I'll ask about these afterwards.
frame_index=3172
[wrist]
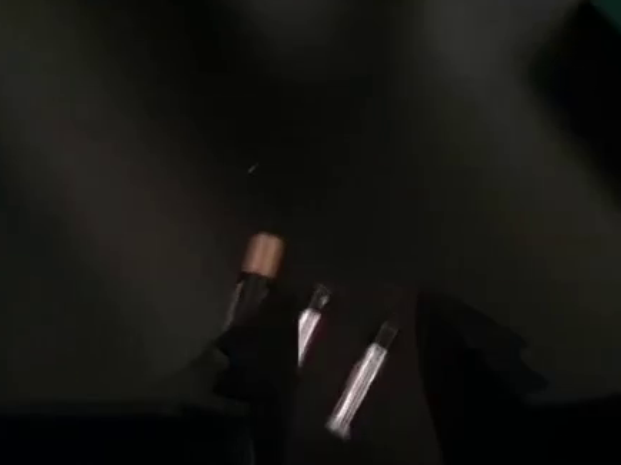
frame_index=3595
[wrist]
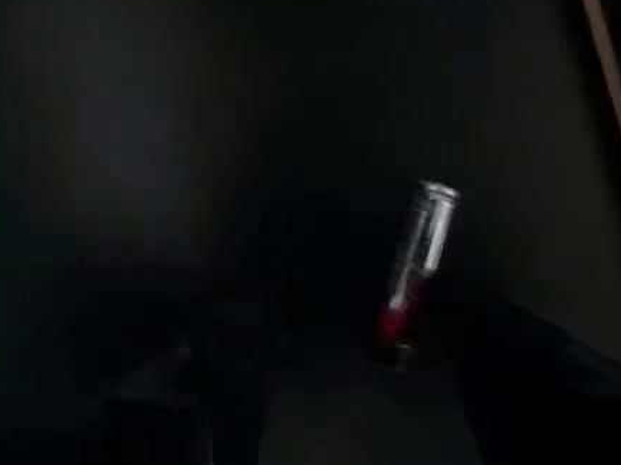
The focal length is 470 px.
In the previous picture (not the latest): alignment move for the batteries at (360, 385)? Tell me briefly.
Just 9 mm to the right and 62 mm down.
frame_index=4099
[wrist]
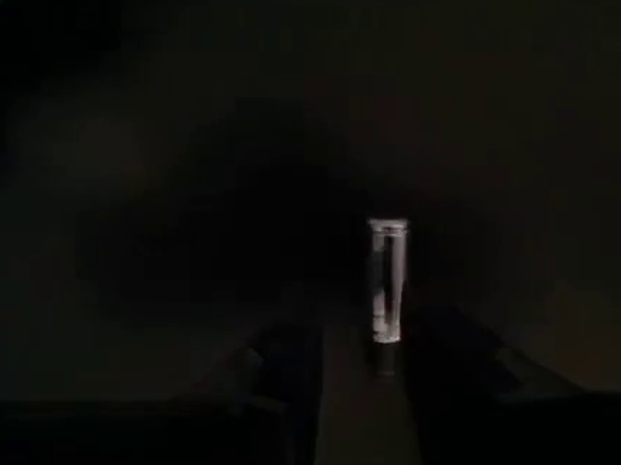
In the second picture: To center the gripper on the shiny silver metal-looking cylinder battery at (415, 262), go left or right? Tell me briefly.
Confirmed: right.
